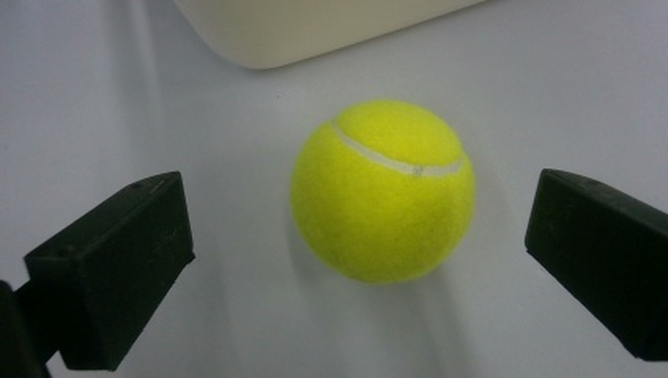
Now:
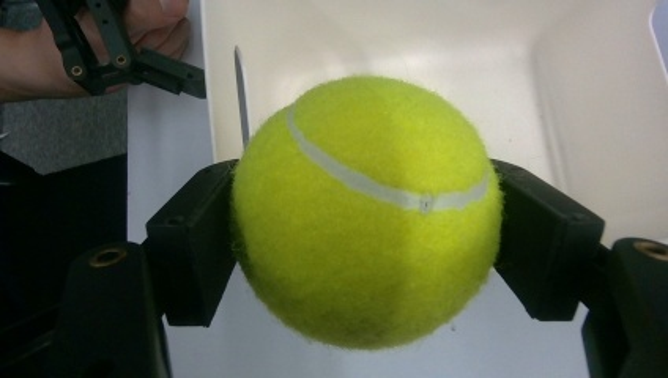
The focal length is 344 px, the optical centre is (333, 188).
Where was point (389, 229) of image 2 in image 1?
moved
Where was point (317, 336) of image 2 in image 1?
moved
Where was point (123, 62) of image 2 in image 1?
moved
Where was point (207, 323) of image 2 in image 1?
on the gripper
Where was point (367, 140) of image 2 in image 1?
moved
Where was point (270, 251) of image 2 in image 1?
moved
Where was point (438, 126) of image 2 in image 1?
moved
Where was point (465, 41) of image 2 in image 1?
out of view
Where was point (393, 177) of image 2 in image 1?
moved
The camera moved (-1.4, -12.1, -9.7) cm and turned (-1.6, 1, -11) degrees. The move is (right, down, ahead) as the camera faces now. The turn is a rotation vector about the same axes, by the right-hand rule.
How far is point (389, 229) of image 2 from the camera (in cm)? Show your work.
Same point in image 1: it moved, so can't triangulate
Depth by eye: about 6.6 cm
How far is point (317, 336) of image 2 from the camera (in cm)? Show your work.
Same point in image 1: it moved, so can't triangulate
Depth by eye: about 7.7 cm
